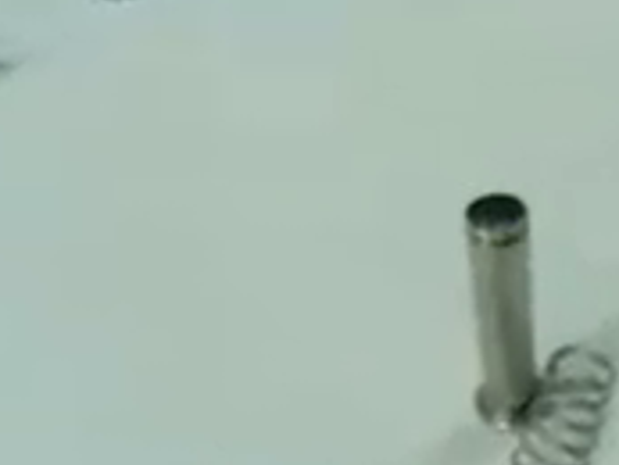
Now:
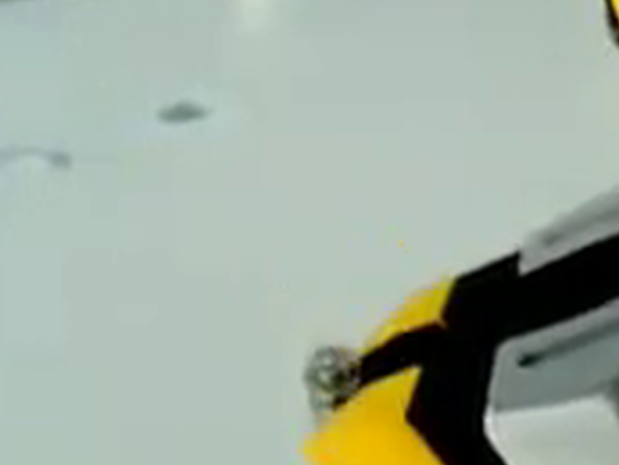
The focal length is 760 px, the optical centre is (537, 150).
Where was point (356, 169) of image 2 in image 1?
[346, 7]
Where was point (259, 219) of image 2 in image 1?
[247, 78]
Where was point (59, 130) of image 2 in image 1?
out of view
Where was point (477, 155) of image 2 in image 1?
out of view
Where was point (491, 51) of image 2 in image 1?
out of view
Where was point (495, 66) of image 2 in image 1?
out of view
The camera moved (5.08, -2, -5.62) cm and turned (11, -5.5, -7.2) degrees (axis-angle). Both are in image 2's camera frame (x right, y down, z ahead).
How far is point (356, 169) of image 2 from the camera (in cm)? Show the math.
Match in image 1: (346, 7)
Lens distortion: too large to triangulate
Depth by eye ≈ 42.2 cm
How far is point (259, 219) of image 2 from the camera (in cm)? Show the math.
Match in image 1: (247, 78)
Lens distortion: too large to triangulate
Depth by eye ≈ 36.7 cm
